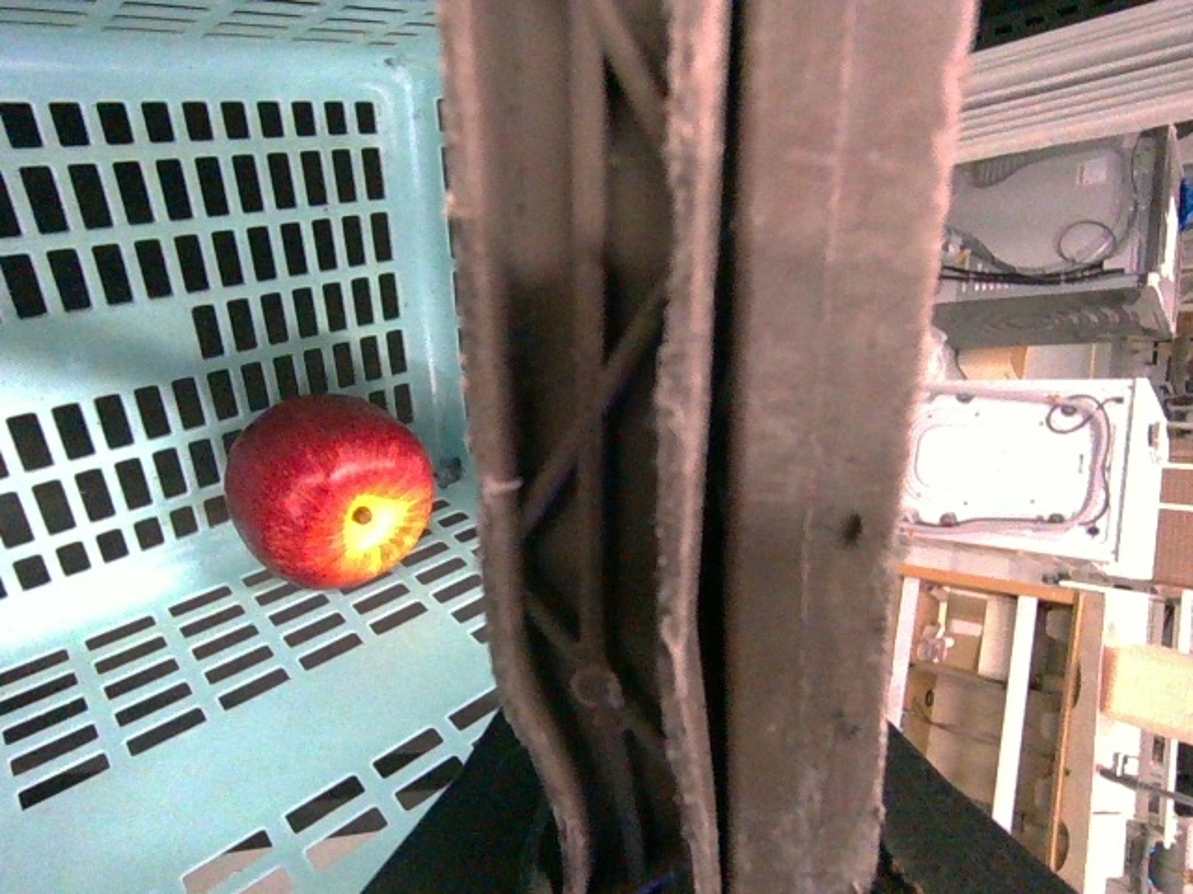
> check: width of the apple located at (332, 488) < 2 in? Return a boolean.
false
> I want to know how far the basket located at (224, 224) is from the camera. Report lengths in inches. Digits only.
10.6
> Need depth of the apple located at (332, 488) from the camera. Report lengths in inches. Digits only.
10.0
